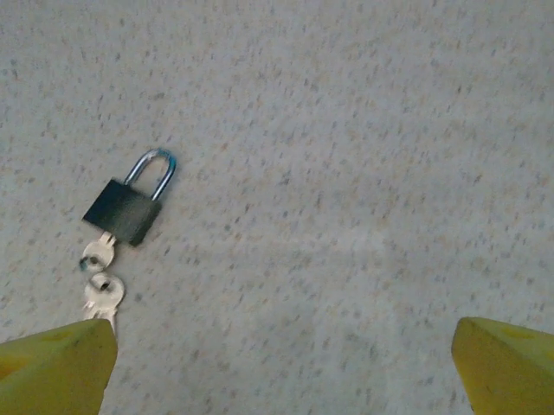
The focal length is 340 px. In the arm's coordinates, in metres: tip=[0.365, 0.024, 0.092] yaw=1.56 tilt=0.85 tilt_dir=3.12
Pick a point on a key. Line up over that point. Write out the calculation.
Key: pixel (106, 296)
Spot straight below the gripper: (282, 342)
Offset right in the image ≈ -0.092 m
Offset up in the image ≈ 0.023 m
Image right, in the arm's axes = (cos(yaw), sin(yaw)) = (cos(1.56), sin(1.56)) = (0.011, 1.000)
Image up, in the arm's axes = (-sin(yaw), cos(yaw)) = (-1.000, 0.011)
Move = offset right × image right + offset up × image up = -0.092 × (0.011, 1.000) + 0.023 × (-1.000, 0.011) = (-0.024, -0.092) m
Target = tip + move = (0.365, 0.024) + (-0.024, -0.092) = (0.341, -0.068) m
Length of the move = √((-0.024)² + (-0.092)²) = 0.095 m
Already lined up (within 0.02 m)? 0.095 ≥ 0.02, so no
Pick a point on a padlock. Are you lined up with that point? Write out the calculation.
Padlock: pixel (122, 212)
Spot straight below the gripper: (282, 342)
Offset right in the image ≈ -0.086 m
Offset up in the image ≈ 0.067 m
Image right, in the arm's axes = (cos(yaw), sin(yaw)) = (cos(1.56), sin(1.56)) = (0.011, 1.000)
Image up, in the arm's axes = (-sin(yaw), cos(yaw)) = (-1.000, 0.011)
Move = offset right × image right + offset up × image up = -0.086 × (0.011, 1.000) + 0.067 × (-1.000, 0.011) = (-0.068, -0.085) m
Target = tip + move = (0.365, 0.024) + (-0.068, -0.085) = (0.297, -0.061) m
Length of the move = √((-0.068)² + (-0.085)²) = 0.109 m
Lined up (within 0.02 m)? 0.109 ≥ 0.02, so no
